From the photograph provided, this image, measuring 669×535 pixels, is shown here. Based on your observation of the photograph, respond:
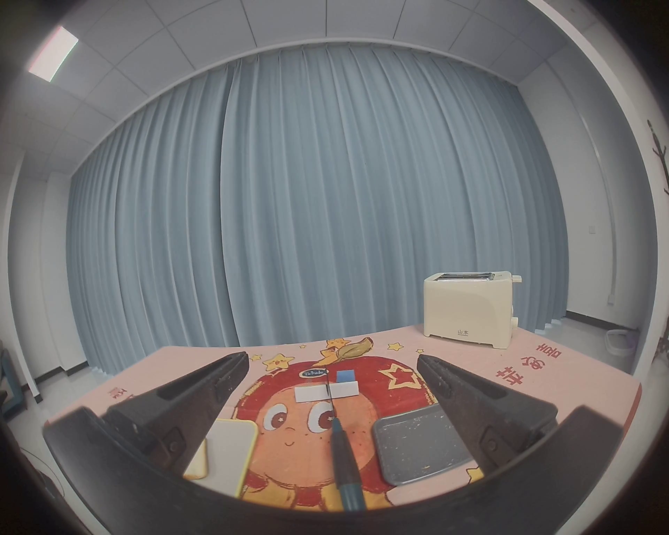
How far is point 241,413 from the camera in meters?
0.248

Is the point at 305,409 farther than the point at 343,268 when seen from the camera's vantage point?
No

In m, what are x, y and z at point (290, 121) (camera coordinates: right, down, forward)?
(-0.278, -0.936, 0.946)

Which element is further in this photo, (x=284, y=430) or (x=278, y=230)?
(x=278, y=230)

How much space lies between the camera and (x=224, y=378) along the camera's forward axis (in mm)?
68

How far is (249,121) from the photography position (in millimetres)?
923

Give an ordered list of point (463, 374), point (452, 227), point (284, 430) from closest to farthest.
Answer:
point (463, 374) → point (284, 430) → point (452, 227)

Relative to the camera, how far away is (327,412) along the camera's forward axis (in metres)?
0.253

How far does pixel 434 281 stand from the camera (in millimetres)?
427

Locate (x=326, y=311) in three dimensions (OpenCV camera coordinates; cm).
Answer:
(-4.4, 25.4, 102.5)

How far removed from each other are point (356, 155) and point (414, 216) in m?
0.504

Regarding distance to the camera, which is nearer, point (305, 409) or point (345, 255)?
point (305, 409)

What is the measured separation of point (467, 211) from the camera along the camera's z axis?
1017 mm

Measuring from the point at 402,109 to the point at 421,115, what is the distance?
13.9cm

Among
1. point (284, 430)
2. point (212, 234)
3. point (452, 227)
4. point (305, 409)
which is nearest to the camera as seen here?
point (284, 430)

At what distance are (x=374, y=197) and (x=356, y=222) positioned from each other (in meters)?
0.189

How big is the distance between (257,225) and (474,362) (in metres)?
1.084

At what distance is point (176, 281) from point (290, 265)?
82.5 cm

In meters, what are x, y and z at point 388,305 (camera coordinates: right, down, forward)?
(0.327, 0.231, 1.046)

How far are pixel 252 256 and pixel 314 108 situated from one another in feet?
3.416

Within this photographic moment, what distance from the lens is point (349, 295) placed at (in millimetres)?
1017

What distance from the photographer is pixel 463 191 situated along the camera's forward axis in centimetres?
100.8

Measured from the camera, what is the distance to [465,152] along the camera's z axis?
990 millimetres
